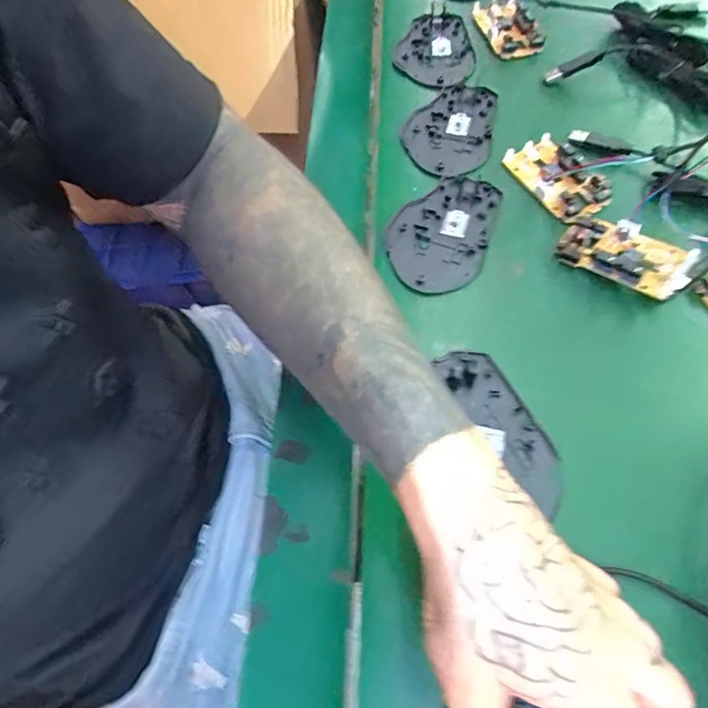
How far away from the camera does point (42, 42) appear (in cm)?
18.5

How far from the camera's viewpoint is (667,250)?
0.320m

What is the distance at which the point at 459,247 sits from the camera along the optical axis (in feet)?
1.120

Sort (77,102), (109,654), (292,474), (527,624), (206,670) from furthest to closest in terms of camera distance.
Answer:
(206,670)
(109,654)
(292,474)
(77,102)
(527,624)

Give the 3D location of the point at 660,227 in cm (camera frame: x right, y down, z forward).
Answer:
(21.0, -8.7, 32.7)

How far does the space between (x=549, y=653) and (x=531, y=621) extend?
0.039ft

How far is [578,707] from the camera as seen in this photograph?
0.545 feet

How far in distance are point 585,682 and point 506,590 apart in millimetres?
41

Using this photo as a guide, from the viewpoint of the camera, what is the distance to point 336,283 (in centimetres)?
21.7

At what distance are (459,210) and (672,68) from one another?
257mm

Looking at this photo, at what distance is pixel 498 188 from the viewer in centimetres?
36.7

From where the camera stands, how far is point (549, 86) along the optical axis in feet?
1.430

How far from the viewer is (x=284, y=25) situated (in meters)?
0.568

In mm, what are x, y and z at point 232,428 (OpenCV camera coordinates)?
(-100, 61, 389)

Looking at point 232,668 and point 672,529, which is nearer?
point 672,529

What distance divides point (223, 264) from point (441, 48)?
0.360 m

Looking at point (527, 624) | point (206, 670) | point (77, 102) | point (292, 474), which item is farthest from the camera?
point (206, 670)

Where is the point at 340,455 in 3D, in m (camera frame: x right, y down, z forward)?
(-0.008, 0.060, 0.285)

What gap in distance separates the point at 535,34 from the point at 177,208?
0.408 meters

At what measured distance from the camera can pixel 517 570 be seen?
17.1 cm

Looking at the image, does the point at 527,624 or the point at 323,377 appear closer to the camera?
the point at 527,624

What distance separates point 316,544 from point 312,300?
5.24 inches

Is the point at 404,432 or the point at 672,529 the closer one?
the point at 404,432
